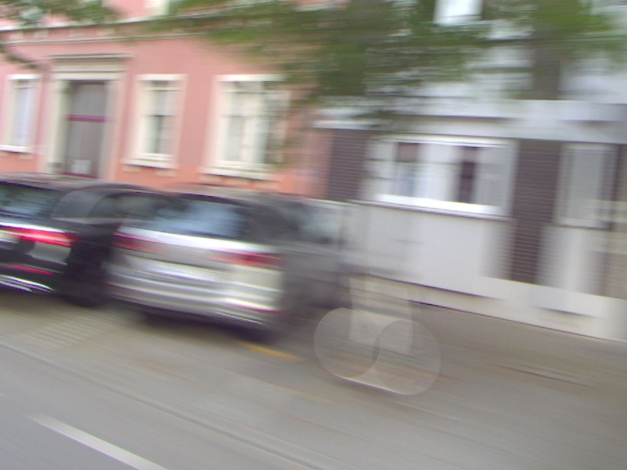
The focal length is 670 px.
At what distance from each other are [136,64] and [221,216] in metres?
10.7

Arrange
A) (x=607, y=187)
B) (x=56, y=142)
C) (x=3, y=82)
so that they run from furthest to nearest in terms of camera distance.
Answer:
1. (x=3, y=82)
2. (x=56, y=142)
3. (x=607, y=187)

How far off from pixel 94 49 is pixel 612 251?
1358 centimetres

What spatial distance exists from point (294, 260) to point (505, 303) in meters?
4.58

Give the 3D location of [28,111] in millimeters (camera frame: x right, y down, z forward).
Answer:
(-7787, -3293, 19545)

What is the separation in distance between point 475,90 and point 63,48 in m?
15.5

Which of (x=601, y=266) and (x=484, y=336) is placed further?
(x=601, y=266)

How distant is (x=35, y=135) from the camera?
62.0 ft

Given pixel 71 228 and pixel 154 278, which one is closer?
pixel 154 278

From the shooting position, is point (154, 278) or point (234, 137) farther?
point (234, 137)

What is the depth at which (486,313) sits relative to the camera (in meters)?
10.6

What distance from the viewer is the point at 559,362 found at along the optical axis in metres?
7.61

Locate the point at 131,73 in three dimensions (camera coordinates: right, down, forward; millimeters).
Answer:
(-4278, -3729, 16506)

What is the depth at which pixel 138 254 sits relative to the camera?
7.09 meters

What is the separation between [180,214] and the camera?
705cm

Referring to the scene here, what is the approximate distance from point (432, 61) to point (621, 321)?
5.73m

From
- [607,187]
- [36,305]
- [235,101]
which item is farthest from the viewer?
[235,101]

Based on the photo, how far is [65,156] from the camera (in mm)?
18847

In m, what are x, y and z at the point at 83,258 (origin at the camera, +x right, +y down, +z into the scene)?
(-2.50, 0.25, 7.75)

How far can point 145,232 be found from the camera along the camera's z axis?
7.10 metres

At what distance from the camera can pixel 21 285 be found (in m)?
7.31

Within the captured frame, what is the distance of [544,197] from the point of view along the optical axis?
33.0ft

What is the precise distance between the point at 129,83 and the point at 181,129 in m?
2.17
